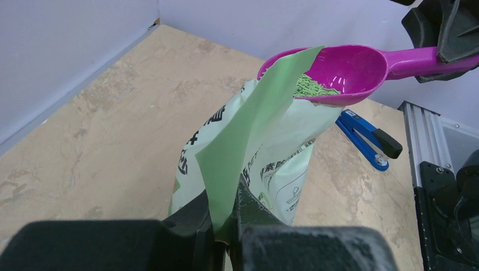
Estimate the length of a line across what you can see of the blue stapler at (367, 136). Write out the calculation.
True size: about 5.8 cm
Edge pixels: (357, 148), (376, 127)
Apparent size = sqrt((376 - 357)^2 + (148 - 127)^2) = 28 px
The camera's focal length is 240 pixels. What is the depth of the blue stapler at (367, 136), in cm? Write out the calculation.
Depth = focal length * true size / apparent size = 240 * 5.8 / 28 = 49.7 cm
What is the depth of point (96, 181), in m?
0.38
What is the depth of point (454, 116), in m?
0.64
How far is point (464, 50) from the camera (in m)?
0.23
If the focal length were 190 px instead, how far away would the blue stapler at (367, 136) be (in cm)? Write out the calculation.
Depth = focal length * true size / apparent size = 190 * 5.8 / 28 = 39.4 cm
